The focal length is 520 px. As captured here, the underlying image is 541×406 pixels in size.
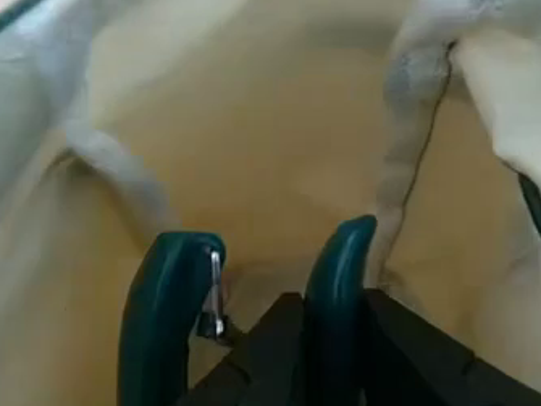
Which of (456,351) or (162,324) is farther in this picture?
(162,324)

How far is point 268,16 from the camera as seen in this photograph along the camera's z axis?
126mm

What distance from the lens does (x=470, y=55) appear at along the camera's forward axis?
108 millimetres

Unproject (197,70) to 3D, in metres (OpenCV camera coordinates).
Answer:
(-0.018, -0.033, 0.131)

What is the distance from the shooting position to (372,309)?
9.3 cm

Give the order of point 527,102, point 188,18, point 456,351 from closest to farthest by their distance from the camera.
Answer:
point 456,351 < point 527,102 < point 188,18

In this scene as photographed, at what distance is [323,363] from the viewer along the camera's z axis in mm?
93

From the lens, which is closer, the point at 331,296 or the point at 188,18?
the point at 331,296

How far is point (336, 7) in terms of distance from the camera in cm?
12.0

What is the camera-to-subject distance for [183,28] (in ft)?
0.420

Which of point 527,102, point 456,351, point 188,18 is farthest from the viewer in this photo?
point 188,18

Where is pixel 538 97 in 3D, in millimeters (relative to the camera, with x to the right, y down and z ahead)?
(53, -21, 104)

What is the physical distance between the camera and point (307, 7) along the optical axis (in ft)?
0.402

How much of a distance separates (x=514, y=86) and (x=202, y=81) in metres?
0.072

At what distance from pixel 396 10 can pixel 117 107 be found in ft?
0.232

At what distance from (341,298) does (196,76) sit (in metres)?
0.069

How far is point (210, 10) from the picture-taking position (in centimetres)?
12.6

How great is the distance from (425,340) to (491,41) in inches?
2.53

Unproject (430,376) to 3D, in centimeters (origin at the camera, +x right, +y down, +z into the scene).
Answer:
(2.1, 2.3, 6.8)

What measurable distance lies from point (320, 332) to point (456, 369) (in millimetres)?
29

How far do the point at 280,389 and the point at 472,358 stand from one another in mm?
28

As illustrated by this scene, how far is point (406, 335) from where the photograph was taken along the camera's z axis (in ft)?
0.266
